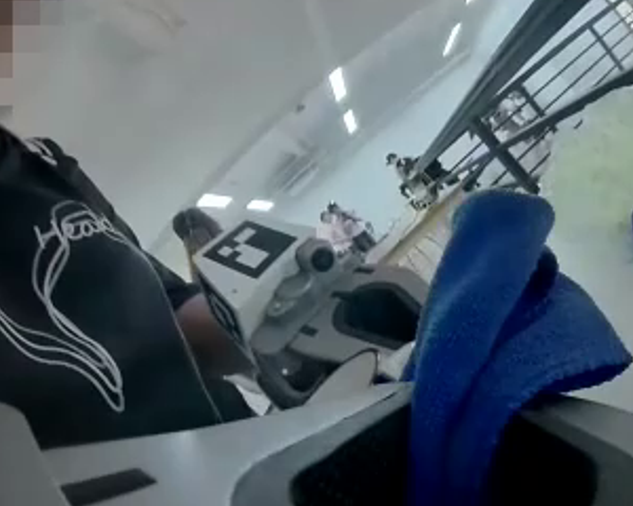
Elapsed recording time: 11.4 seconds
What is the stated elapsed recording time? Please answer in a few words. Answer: 11.4 seconds.
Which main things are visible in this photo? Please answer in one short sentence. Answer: A blue cloth, a hand-held device bearing a black-and-white marker, a person in a black top, a metal railing and ceiling lights are visible.
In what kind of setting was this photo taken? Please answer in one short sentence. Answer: The photo was taken in a bright indoor space with pale walls and ceiling lights.
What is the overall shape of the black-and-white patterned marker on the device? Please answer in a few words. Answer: Roughly square.
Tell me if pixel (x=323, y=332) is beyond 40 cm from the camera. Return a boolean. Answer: False
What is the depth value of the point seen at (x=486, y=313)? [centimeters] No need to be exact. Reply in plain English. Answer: I'd say 8 cm.
